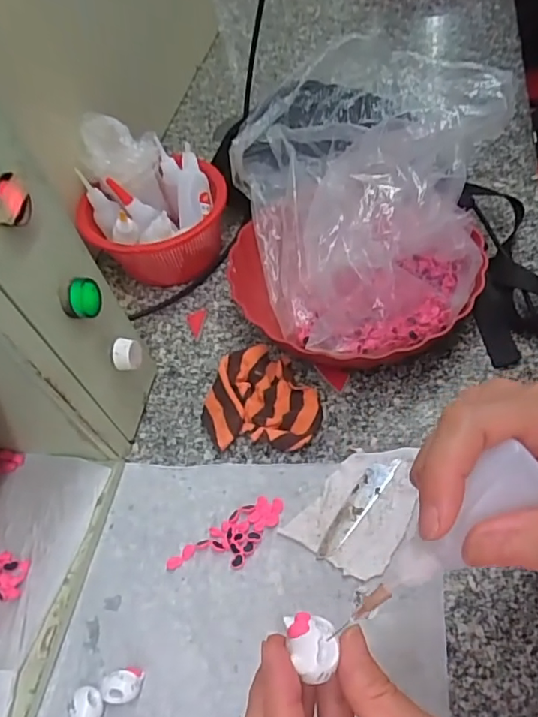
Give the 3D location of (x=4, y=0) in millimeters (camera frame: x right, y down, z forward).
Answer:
(-515, -701, 1291)

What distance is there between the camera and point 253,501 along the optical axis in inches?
17.29

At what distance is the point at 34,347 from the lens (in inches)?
14.92

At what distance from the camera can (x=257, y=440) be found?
0.47 m

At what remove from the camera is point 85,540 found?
43.3 cm

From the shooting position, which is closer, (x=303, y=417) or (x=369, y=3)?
(x=303, y=417)

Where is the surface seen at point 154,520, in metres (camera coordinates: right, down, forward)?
(-0.093, 0.138, 0.446)

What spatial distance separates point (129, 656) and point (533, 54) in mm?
1418

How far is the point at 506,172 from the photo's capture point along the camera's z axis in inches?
25.98

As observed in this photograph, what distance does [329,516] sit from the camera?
1.367 ft

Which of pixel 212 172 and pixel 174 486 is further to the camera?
pixel 212 172

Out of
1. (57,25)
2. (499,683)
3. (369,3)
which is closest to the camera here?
(499,683)

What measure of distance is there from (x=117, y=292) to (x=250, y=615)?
0.39 meters

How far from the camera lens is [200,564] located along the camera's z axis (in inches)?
16.21

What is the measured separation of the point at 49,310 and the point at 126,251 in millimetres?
183

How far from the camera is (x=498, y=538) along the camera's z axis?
0.17 m

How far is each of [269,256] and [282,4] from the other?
2.261 ft

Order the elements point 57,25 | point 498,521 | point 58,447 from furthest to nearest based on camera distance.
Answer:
point 57,25, point 58,447, point 498,521

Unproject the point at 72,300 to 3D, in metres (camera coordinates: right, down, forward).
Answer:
(-0.133, -0.035, 0.406)

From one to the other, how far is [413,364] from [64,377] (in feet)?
0.98

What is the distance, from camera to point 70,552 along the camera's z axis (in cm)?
42.5

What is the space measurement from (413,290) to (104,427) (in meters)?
0.29

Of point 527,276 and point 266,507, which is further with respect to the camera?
point 527,276
